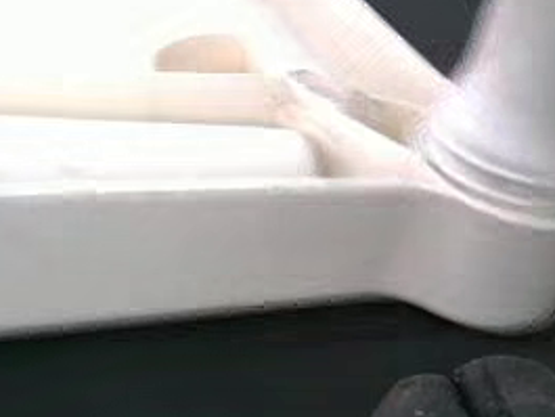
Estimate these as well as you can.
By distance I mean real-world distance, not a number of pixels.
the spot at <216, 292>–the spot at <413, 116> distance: 79 mm
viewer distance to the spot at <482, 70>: 218 mm
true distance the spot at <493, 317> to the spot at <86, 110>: 121 mm
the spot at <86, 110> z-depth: 238 mm
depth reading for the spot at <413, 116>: 252 mm
